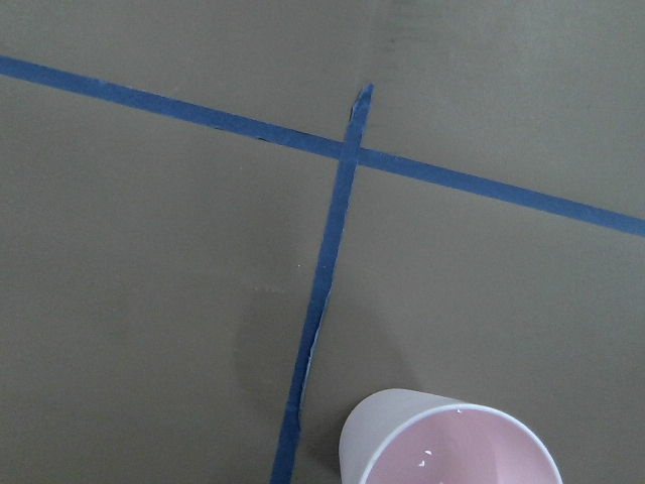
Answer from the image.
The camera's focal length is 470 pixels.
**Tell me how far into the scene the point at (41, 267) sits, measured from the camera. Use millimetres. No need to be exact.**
228

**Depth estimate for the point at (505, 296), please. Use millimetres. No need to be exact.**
258

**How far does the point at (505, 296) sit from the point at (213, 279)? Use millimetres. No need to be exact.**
158

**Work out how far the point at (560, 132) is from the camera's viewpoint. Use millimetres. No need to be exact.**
274

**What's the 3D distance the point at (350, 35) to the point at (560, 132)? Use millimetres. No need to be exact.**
134

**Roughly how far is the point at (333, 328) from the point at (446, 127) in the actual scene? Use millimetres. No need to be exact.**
129

